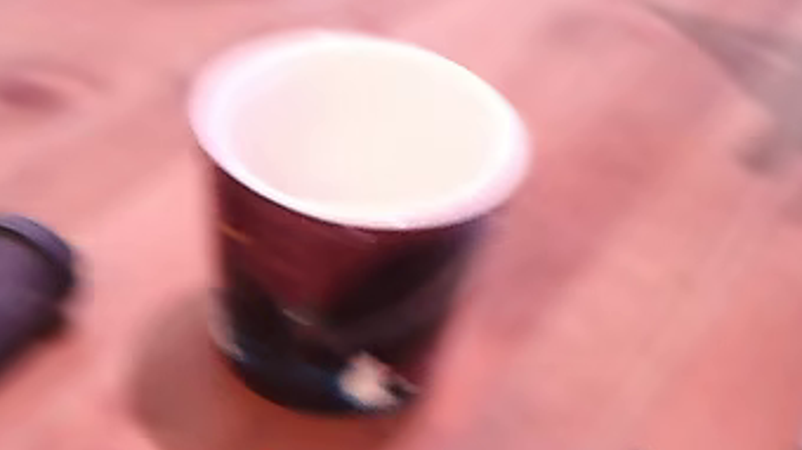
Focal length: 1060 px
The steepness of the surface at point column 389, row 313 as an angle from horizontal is 85 deg.
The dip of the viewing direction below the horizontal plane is 39 deg.
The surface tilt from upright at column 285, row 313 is 5 deg.
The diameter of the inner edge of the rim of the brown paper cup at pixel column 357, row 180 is 7.7 centimetres.
